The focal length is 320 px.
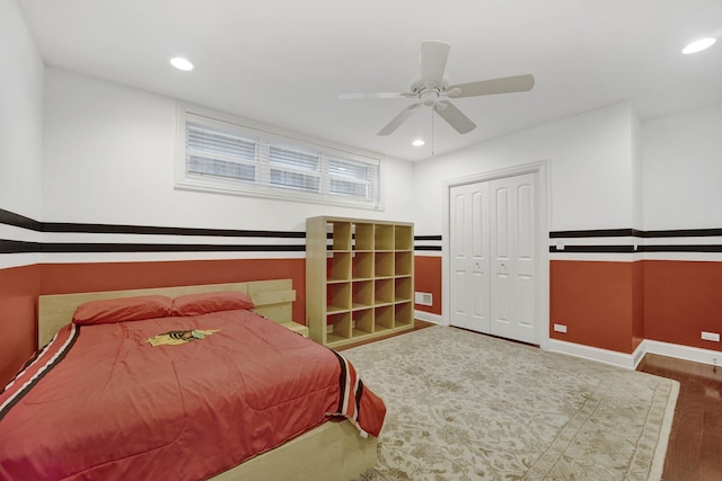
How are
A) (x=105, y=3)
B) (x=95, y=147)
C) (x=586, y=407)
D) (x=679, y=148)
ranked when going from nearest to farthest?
(x=105, y=3), (x=586, y=407), (x=95, y=147), (x=679, y=148)

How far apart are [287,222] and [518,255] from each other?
9.62ft

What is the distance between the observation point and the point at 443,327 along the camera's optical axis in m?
4.73

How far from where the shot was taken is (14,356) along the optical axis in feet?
7.05

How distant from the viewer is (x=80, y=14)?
2.10 meters

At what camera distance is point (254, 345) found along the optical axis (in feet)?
6.64

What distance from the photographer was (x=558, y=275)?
3684mm

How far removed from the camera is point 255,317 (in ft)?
9.36

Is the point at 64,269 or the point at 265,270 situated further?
the point at 265,270

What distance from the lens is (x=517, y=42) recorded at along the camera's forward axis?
231cm

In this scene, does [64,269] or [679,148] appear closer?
[64,269]

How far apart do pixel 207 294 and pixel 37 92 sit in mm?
2036

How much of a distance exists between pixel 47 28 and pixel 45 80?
0.65m

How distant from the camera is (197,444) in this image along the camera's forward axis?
130 cm

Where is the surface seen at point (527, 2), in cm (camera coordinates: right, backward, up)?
(101, -195, 144)

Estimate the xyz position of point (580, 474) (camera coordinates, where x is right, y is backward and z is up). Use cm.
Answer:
(118, -174, -126)

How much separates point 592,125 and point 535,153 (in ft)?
2.01

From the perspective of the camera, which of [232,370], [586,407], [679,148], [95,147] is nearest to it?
[232,370]

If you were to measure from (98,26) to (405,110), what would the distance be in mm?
2194

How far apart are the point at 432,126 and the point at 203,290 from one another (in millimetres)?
3127

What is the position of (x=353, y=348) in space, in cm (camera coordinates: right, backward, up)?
(-9, -378, -127)

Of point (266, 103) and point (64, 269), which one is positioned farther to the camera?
point (266, 103)

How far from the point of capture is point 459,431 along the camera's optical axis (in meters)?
2.12
